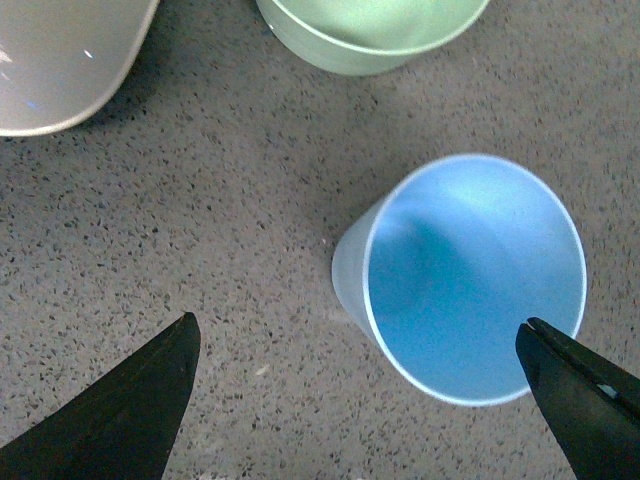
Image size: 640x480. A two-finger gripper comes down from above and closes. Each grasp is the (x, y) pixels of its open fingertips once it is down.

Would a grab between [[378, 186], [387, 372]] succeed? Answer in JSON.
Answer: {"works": true}

